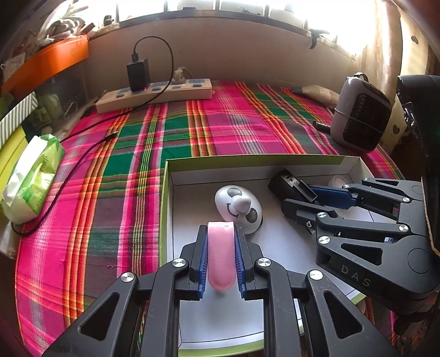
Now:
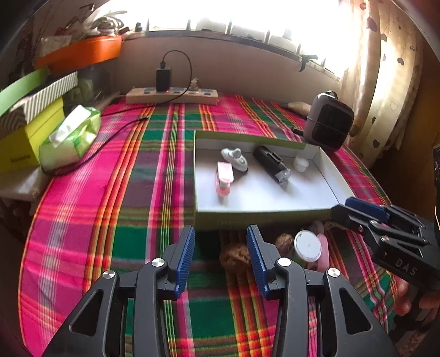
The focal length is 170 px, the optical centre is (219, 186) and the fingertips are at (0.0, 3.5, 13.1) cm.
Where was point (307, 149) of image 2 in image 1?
[343, 163]
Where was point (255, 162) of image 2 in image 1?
[274, 200]
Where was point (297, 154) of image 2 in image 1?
[331, 170]
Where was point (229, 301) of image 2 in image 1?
out of view
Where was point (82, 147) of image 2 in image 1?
[37, 198]
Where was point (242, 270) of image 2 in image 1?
out of view
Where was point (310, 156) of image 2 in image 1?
[346, 170]
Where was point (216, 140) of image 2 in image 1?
[206, 170]
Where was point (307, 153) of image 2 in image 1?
[344, 167]
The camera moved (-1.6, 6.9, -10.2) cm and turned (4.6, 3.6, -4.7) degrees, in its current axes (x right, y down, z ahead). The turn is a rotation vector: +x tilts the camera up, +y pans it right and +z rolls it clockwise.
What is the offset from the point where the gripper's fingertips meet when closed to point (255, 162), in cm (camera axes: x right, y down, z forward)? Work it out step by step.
In image 1: (274, 200)
Lens distortion: small
Without the rotation = (274, 200) rotated by (-4.6, -3.6, 4.7) degrees = (261, 217)
Disparity in y = 217 − 162 = 55 px
Pixels from centre = 217 − 186 = 31 px
Depth = (focal length × move down − pixels from centre × move ahead) ÷ disparity = (170 × 6.9 − 31 × (-10.2)) ÷ 55 = (1173 − (-316.2)) ÷ 55 = 1489.2 ÷ 55 = 27.1 cm
Right of the camera ≈ 5.8 cm
Down from the camera ≈ -4.0 cm
From the fingertips = (right, down, depth) − fingertips = (5.8, -4.0, 27.1) − (0.0, 3.5, 13.1) = (5.8, -7.5, 14.0) cm
Would closing now pinch that exact spot? no
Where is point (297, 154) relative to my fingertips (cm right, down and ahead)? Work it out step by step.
In image 1: (331, 170)
Lens distortion: too large to triangulate
Estimated depth ≈ 29.6 cm
Right of the camera ≈ 14.9 cm
Down from the camera ≈ -6.2 cm
From the fingertips = (right, down, depth) − fingertips = (14.9, -6.2, 29.6) − (0.0, 3.5, 13.1) = (14.9, -9.7, 16.5) cm
Would closing now pinch that exact spot? no
